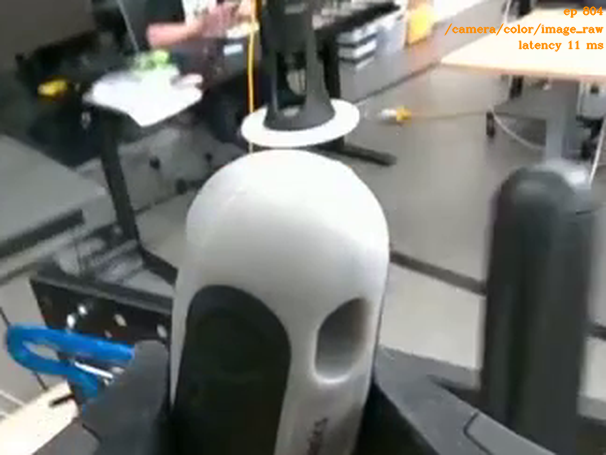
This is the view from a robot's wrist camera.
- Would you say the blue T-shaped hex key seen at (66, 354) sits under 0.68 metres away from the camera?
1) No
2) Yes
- 2) Yes
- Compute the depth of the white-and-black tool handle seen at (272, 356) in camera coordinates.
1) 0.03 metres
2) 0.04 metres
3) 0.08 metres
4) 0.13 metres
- 3) 0.08 metres
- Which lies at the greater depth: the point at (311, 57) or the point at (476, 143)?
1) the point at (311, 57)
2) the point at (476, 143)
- 2) the point at (476, 143)
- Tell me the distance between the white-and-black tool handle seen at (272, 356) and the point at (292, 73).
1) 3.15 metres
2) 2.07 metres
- 2) 2.07 metres
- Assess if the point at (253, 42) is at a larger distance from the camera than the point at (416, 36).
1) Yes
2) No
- 2) No
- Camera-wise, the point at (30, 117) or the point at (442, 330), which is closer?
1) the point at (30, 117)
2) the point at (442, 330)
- 2) the point at (442, 330)
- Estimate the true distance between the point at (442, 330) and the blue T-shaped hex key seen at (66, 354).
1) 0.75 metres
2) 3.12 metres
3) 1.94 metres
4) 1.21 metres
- 3) 1.94 metres
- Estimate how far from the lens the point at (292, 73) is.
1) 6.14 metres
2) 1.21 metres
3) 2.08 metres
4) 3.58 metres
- 3) 2.08 metres
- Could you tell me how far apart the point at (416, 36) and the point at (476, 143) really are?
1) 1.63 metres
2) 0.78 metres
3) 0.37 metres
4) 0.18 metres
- 1) 1.63 metres
